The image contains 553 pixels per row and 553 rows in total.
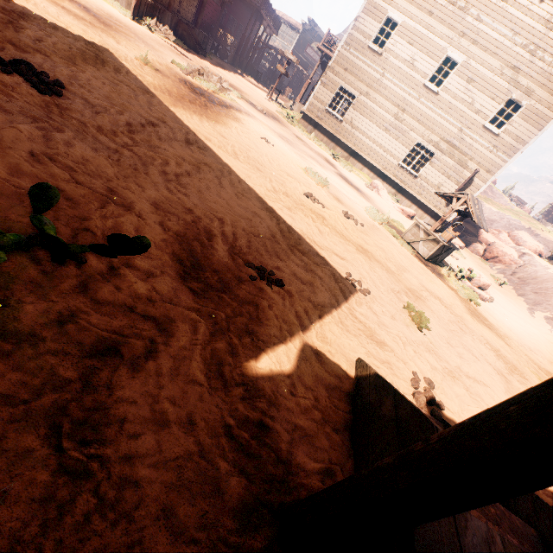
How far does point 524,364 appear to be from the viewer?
697 centimetres

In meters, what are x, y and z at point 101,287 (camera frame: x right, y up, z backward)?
(-1.13, -0.07, -1.79)

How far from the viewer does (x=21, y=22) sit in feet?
16.8

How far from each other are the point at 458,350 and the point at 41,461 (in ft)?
19.2

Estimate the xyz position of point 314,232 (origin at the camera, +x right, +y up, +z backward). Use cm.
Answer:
(76, 86, -548)

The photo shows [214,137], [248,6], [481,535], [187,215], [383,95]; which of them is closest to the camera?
[481,535]

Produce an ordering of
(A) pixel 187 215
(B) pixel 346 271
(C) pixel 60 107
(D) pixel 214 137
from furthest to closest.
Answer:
(D) pixel 214 137 → (B) pixel 346 271 → (C) pixel 60 107 → (A) pixel 187 215

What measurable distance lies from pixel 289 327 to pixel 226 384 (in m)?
1.12

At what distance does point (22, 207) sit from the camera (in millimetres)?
1910

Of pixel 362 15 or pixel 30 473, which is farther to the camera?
pixel 362 15

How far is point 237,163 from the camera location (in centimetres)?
595

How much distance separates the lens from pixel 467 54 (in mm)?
14539

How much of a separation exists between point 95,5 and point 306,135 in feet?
35.5

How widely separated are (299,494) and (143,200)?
290cm

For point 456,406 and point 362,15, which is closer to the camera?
point 456,406

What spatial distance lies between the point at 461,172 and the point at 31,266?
1999cm

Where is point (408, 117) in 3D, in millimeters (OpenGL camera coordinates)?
(7848, 9495, -16469)

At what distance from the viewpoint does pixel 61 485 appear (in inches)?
42.5

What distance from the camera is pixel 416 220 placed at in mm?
9828

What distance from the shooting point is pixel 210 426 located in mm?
1553

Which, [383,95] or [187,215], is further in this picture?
[383,95]

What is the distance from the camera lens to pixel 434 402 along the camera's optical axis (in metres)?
3.30

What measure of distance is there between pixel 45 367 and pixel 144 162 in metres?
3.29
